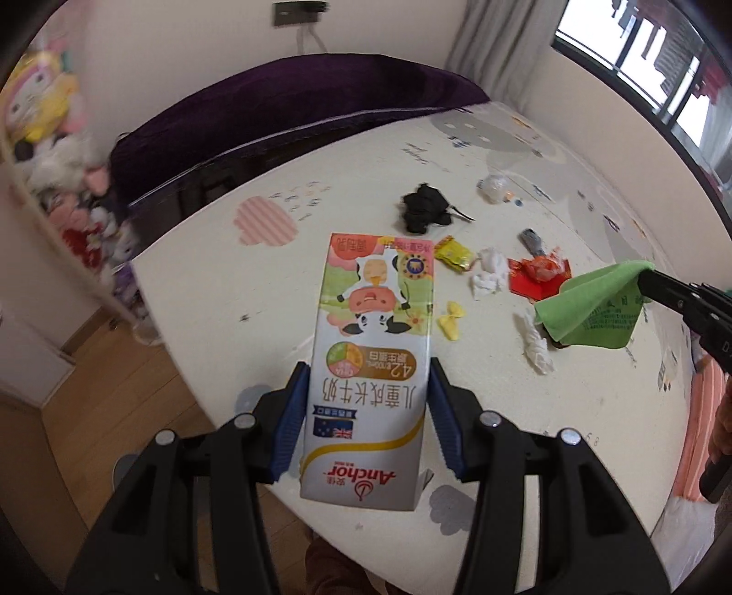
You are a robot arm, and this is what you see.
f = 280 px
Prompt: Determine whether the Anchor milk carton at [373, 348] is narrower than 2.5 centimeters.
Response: No

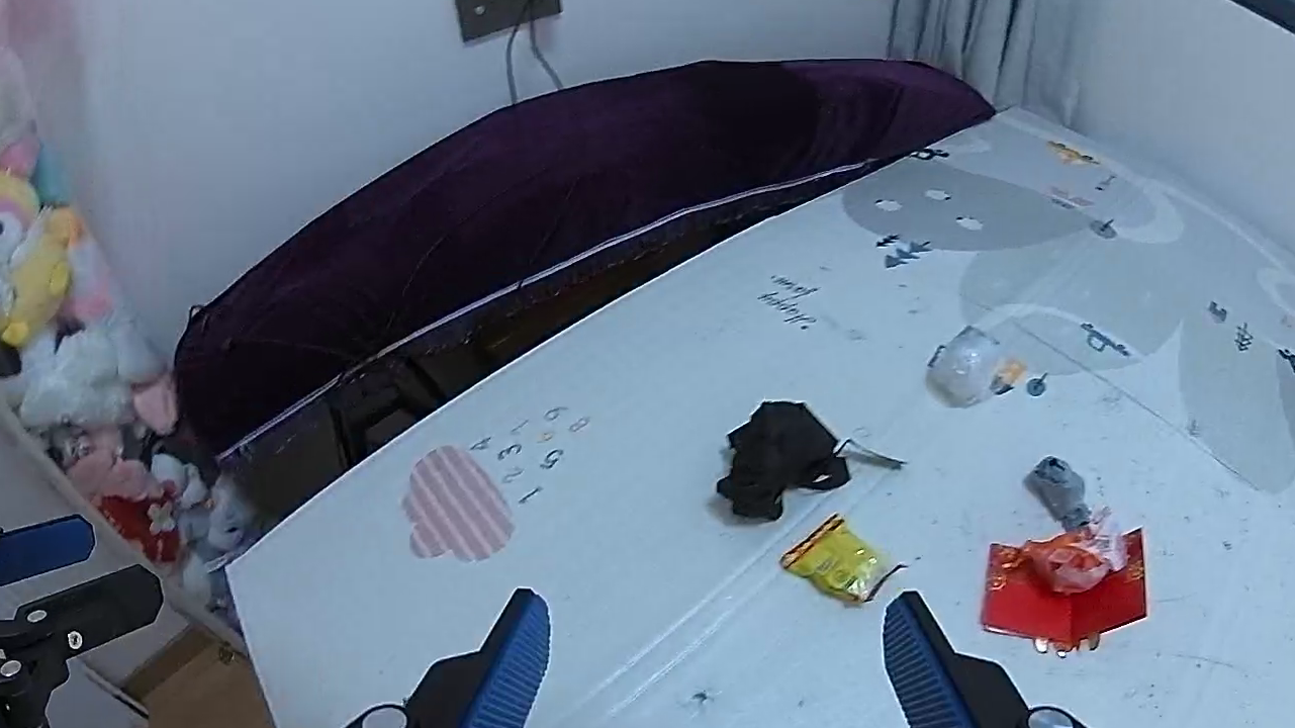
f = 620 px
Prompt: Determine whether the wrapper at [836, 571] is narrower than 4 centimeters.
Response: No

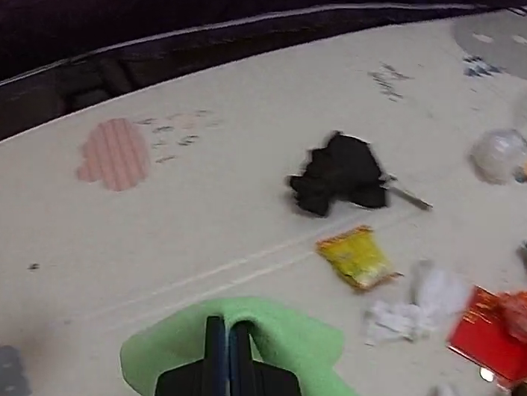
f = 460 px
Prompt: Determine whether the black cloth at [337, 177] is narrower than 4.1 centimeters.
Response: No

